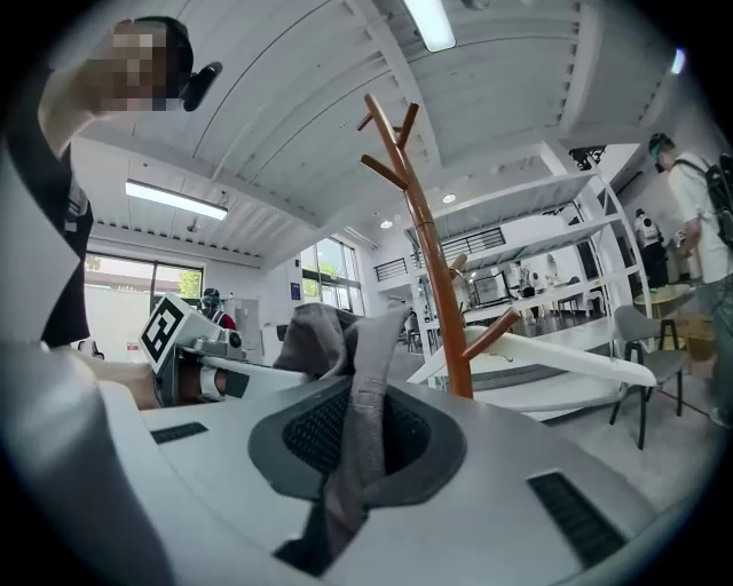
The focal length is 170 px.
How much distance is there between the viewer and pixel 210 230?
2281 mm

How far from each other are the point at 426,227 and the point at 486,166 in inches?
96.22

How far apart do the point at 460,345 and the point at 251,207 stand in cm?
297.0

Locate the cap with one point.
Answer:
(355, 424)

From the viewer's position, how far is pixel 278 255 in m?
3.429

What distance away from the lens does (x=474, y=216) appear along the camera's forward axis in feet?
4.548

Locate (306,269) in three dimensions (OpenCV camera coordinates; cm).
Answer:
(-174.8, -61.8, 487.7)

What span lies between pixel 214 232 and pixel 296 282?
7.754 ft

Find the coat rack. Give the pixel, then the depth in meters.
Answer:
(431, 252), 0.244 meters

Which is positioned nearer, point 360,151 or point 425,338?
point 425,338

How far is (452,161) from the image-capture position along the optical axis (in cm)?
179.0

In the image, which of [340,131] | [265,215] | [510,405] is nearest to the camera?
[510,405]

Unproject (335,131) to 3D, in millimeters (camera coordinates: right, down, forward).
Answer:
(-318, -1624, 1375)

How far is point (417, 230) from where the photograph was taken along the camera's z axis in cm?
26.3

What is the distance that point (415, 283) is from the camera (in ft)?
4.467

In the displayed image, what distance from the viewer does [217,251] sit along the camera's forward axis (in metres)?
2.787

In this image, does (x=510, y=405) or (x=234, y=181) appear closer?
(x=510, y=405)

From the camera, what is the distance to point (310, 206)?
249.8 centimetres

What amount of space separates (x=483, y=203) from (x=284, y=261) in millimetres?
3579
